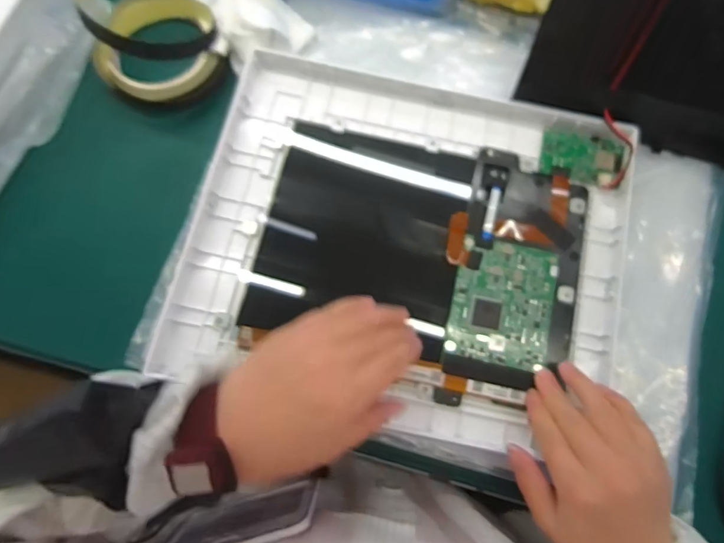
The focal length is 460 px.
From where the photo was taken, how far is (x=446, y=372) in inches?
12.10

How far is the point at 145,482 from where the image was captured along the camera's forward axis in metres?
0.219

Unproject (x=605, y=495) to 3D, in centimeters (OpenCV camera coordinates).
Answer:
(13.3, 12.1, 23.6)

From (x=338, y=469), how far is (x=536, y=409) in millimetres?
190

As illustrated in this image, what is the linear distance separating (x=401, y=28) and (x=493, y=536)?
1.254 ft

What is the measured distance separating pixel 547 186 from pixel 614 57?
3.78 inches

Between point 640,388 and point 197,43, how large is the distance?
0.414 metres

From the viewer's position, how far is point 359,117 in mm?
360

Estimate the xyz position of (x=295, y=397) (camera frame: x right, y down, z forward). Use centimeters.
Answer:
(-3.3, 6.4, 23.9)

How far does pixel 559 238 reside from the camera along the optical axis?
0.325m

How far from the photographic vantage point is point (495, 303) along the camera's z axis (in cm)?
31.5

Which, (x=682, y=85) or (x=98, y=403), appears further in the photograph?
(x=682, y=85)

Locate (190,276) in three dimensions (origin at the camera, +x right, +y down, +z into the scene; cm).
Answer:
(-11.8, 0.3, 33.3)

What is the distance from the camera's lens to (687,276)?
0.321 metres

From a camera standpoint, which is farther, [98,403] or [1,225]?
[1,225]

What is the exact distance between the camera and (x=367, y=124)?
35.8cm

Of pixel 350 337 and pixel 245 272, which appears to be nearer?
pixel 350 337

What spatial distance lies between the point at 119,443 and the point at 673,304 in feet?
1.170

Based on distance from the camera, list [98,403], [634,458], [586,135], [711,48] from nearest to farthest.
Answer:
1. [98,403]
2. [634,458]
3. [711,48]
4. [586,135]

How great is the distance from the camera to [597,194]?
1.091ft

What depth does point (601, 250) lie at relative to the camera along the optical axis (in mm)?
325

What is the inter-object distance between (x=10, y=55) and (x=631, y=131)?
467 millimetres

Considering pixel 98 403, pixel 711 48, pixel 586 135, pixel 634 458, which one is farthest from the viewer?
pixel 586 135
